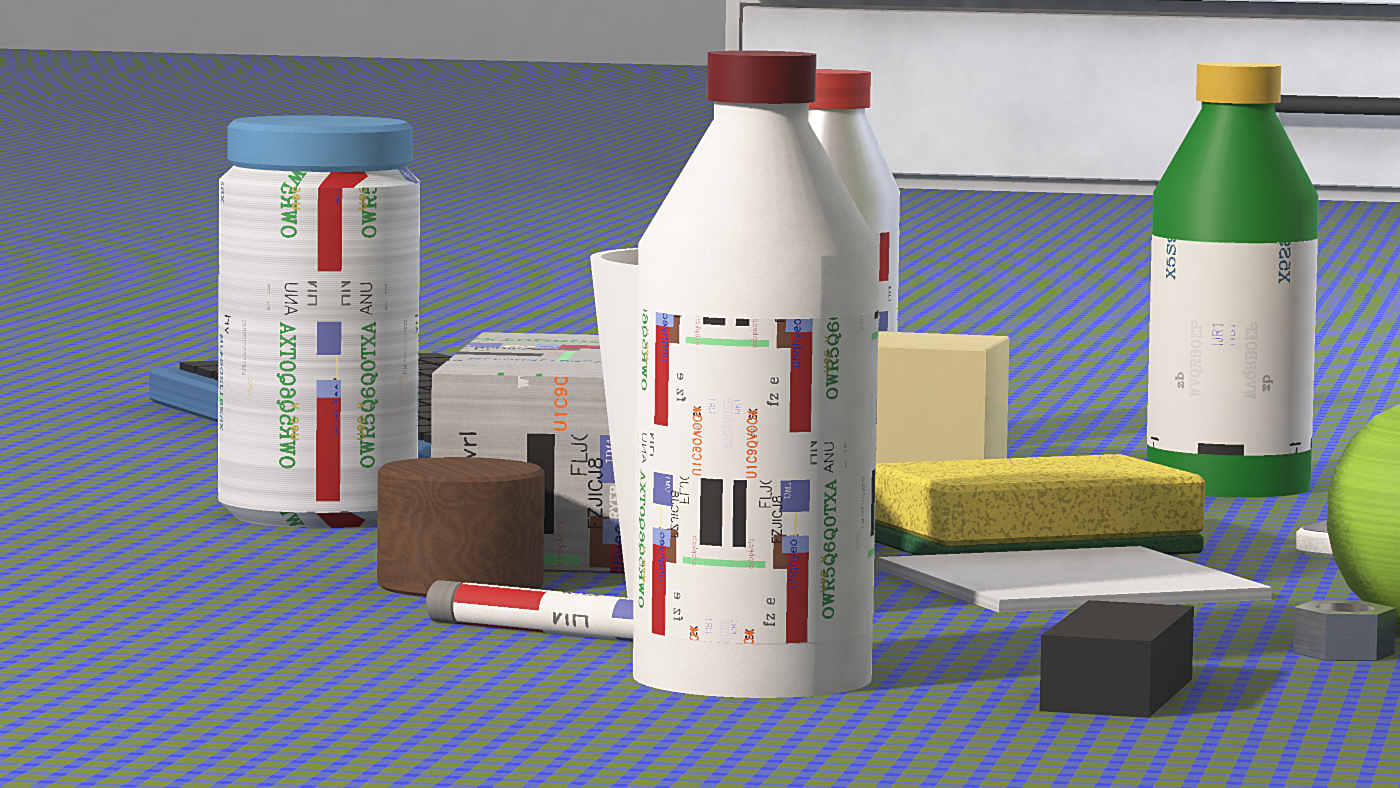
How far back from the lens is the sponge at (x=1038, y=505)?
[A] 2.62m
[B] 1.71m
B

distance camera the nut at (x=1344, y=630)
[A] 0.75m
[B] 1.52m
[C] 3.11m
B

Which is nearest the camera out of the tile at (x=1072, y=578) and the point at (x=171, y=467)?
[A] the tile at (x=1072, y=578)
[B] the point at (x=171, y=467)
A

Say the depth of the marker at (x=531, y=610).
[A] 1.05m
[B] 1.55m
B

